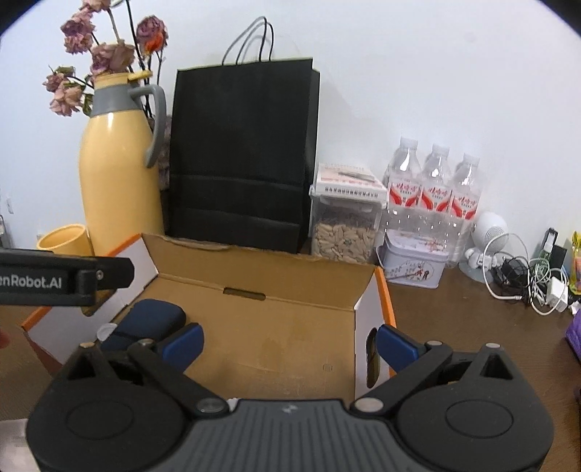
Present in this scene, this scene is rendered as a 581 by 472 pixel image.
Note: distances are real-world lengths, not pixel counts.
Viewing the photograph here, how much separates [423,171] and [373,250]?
183mm

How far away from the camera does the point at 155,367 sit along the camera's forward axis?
70 millimetres

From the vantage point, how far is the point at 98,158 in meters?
0.295

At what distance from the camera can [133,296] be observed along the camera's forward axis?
0.318m

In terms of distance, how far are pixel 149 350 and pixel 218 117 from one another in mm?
414

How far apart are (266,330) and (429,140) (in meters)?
0.435

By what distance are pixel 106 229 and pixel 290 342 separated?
318 millimetres

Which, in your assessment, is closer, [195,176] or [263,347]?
[263,347]

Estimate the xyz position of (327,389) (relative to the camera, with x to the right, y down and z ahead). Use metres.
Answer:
(0.035, 0.121, 0.235)

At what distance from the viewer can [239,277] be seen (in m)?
0.348

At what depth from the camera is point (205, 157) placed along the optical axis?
1.385ft

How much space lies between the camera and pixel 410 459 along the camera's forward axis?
3.7 centimetres

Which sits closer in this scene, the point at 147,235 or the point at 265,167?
the point at 147,235

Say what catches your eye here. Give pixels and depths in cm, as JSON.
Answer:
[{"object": "pouch", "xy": [149, 321], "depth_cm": 24.8}, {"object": "cap", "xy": [107, 330], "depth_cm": 24.8}, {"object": "yellow mug", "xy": [65, 243], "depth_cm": 29.3}]

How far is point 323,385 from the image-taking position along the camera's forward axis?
239 mm

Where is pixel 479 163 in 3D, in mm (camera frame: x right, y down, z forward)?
(369, -192, 409)

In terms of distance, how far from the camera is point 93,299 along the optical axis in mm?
96

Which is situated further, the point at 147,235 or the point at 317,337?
the point at 147,235
